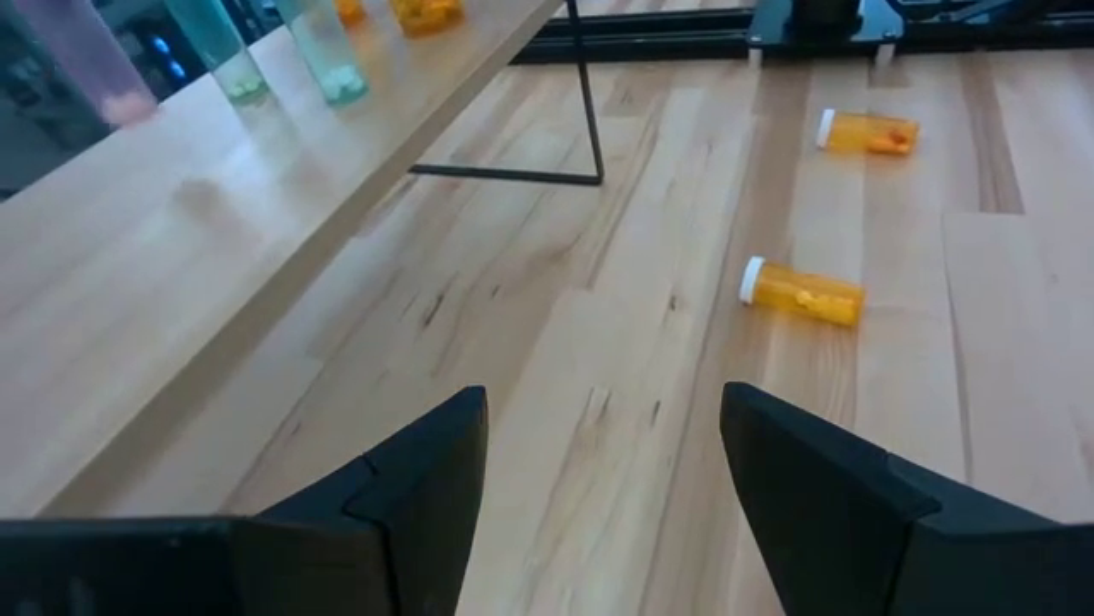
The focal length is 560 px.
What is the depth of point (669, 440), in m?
0.277
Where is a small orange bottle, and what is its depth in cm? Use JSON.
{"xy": [814, 296], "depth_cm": 30.1}
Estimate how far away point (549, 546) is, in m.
0.252
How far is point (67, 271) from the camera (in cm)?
21.0
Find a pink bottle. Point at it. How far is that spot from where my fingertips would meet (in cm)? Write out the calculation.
Where the fingertips would meet: at (603, 410), depth: about 11.0 cm
Pink bottle: at (70, 28), depth: about 21.9 cm
Ahead = object depth - fingertip depth = 21.9 - 11.0 = 10.9 cm
Right of the fingertips: about -20.2 cm
Down from the fingertips: about -13.3 cm
Straight-line distance = sqrt(ahead^2 + right^2 + down^2) = sqrt(10.9^2 + (-20.2)^2 + (-13.3)^2) = 26.5 cm
